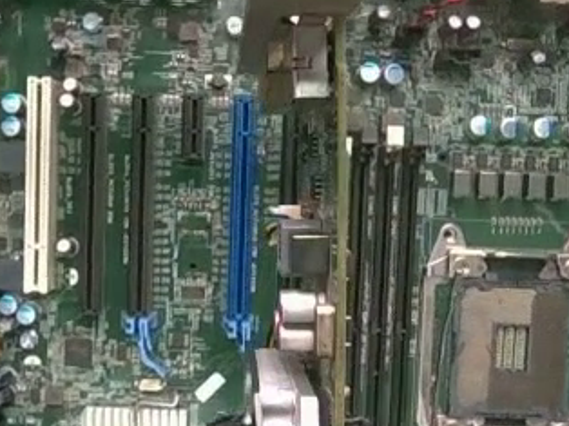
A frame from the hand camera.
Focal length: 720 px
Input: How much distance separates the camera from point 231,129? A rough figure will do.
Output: approx. 29 cm
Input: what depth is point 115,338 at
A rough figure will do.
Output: approx. 29 cm
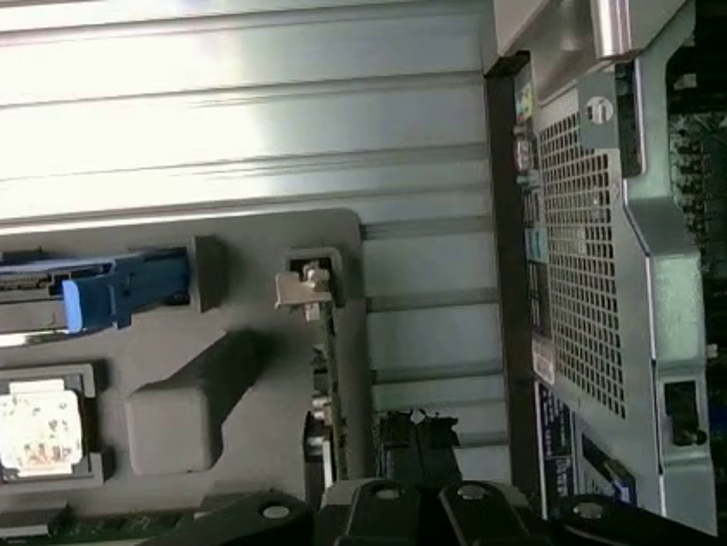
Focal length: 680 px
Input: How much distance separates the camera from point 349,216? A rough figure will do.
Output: approx. 37 cm
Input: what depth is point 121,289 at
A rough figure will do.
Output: approx. 24 cm
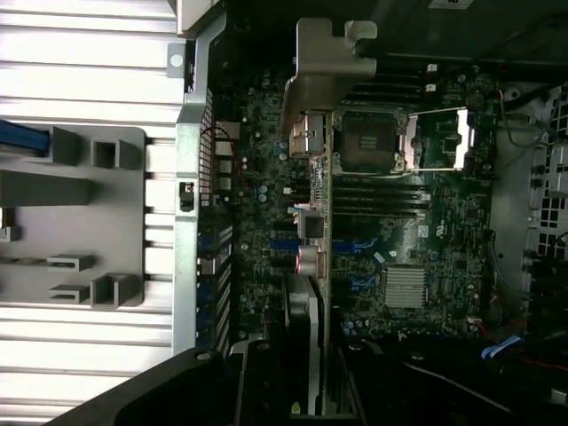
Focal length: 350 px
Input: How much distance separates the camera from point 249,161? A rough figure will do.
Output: approx. 38 cm
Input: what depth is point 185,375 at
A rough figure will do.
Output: approx. 9 cm
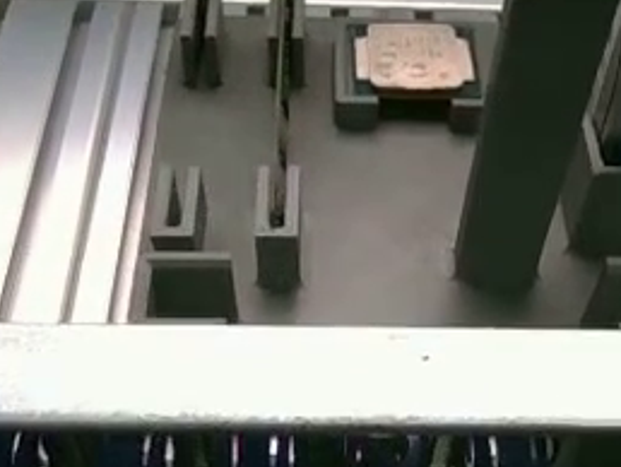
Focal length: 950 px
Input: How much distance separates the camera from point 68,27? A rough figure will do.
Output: approx. 46 cm
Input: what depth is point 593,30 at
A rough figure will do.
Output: approx. 27 cm
